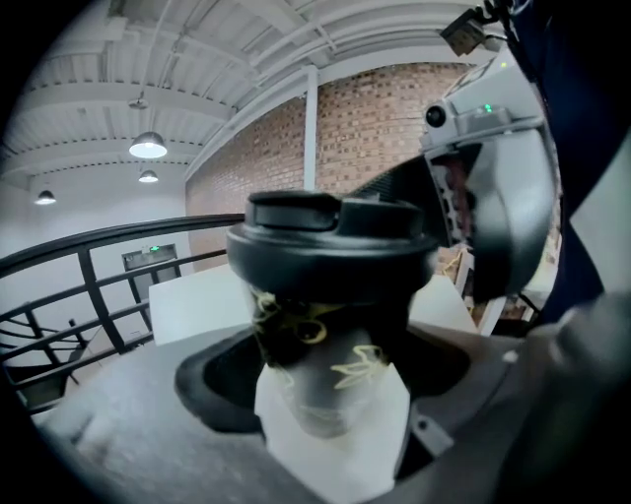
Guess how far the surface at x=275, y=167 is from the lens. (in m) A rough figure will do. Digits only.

1.48

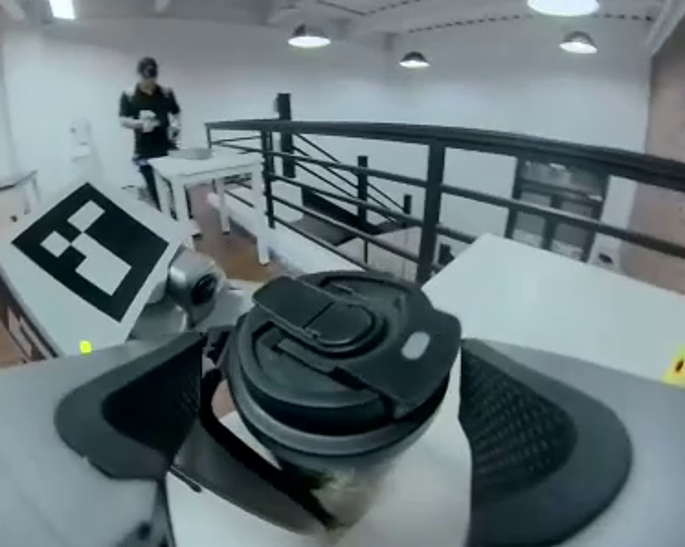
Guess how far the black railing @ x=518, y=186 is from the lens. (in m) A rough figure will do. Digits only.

4.42

